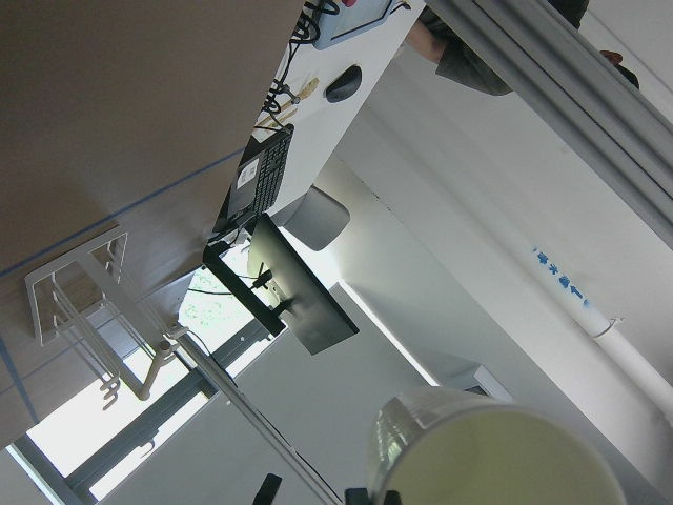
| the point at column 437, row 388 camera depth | 25.3 centimeters. |
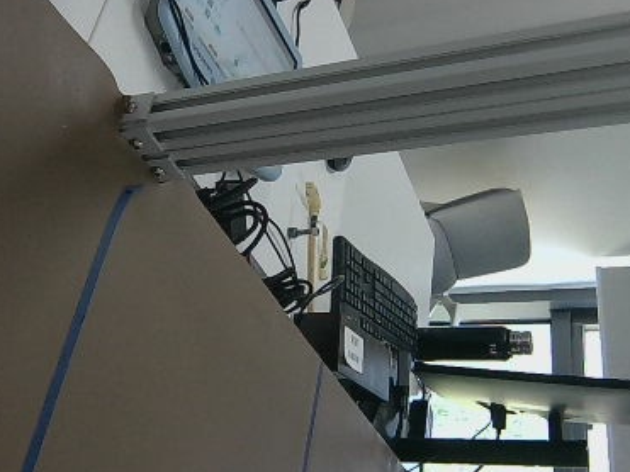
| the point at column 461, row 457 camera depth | 131.4 centimeters. |
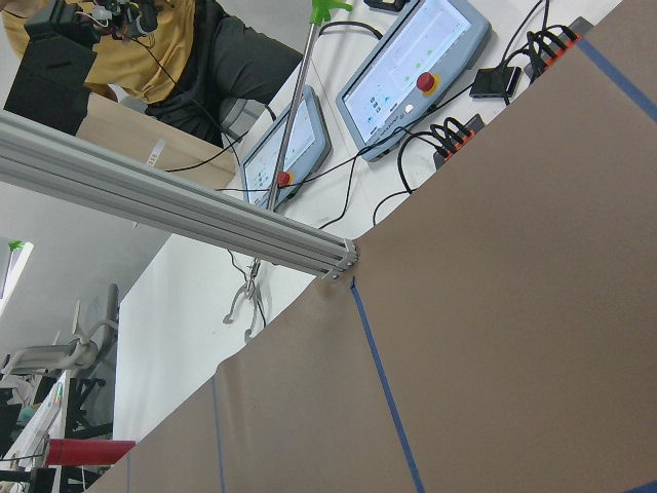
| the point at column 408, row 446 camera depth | 54.2 centimeters. |
